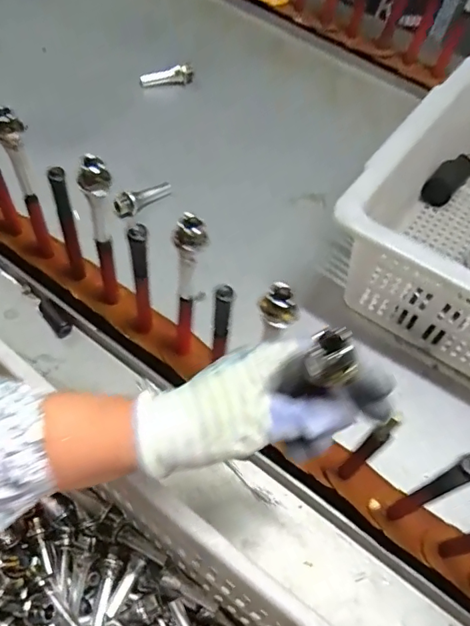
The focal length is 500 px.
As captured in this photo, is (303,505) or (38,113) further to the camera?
(38,113)

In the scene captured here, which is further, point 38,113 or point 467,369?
point 38,113

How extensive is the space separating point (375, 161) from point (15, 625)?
60.5cm

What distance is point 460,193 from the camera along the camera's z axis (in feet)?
2.611

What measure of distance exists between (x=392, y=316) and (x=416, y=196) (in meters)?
0.220

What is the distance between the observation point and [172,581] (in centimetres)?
46.7

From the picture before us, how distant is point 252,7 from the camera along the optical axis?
1052mm

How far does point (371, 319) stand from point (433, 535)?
0.267 metres

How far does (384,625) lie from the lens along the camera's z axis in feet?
1.337

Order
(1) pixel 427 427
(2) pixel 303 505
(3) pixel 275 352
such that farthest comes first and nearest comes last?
(1) pixel 427 427 → (2) pixel 303 505 → (3) pixel 275 352

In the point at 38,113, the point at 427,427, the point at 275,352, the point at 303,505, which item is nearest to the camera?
the point at 275,352

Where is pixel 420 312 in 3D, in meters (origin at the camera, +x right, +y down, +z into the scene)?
(0.201, 0.008, 0.577)

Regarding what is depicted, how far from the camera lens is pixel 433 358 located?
0.604 metres

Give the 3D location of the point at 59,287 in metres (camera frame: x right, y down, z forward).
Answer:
(-0.204, -0.023, 0.580)

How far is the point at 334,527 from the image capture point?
0.455 m

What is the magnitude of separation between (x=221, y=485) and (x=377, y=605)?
0.177 metres

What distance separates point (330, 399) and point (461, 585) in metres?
0.274

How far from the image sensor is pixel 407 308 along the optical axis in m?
0.583

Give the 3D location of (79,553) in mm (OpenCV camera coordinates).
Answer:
(-159, 247, 461)

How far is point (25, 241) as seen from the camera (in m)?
0.623

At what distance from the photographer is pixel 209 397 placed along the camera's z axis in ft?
0.919

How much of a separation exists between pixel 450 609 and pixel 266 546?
17.6 cm
